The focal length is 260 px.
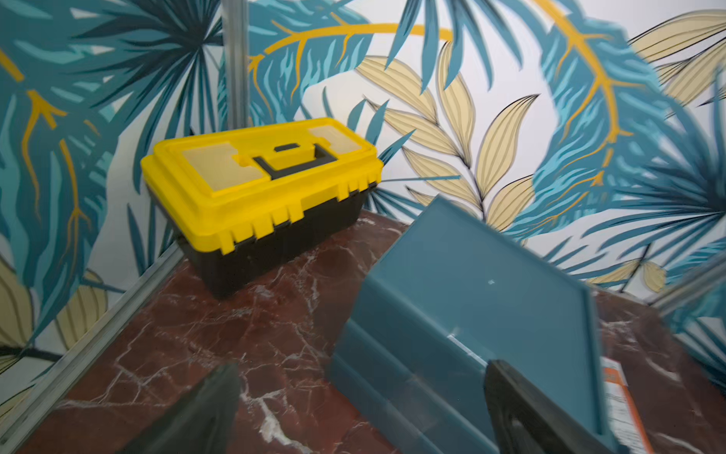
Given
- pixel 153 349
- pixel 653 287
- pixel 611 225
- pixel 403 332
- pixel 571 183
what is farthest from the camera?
pixel 653 287

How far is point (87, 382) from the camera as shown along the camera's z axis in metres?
0.294

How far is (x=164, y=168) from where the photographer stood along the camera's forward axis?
31.8 cm

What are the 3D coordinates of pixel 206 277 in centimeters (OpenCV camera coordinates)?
(-22.8, 6.9, 37.4)

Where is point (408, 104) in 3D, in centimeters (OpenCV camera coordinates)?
(9.4, -23.8, 53.6)

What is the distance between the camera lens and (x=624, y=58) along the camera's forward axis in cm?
45.0

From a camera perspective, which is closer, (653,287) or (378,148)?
(378,148)

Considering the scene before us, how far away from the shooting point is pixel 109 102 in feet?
0.988

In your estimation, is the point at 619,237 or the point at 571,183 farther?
the point at 619,237

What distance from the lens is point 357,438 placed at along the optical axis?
0.330 m

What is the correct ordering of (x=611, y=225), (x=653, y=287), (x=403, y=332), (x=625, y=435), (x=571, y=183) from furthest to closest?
(x=653, y=287) > (x=611, y=225) > (x=571, y=183) > (x=625, y=435) > (x=403, y=332)

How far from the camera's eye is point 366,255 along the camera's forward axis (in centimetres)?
55.6

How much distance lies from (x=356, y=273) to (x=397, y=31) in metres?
0.428

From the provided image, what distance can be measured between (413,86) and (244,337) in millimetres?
513

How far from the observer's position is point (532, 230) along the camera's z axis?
26.66 inches

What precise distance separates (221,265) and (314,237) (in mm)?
187

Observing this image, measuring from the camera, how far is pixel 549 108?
20.08 inches

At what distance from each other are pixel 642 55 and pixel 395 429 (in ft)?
2.238

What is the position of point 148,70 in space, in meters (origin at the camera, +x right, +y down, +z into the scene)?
(-0.286, -0.196, 0.340)

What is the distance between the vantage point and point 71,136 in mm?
273

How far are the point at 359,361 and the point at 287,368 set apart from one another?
0.133 metres

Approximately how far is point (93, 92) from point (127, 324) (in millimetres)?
270

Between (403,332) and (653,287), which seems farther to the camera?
(653,287)
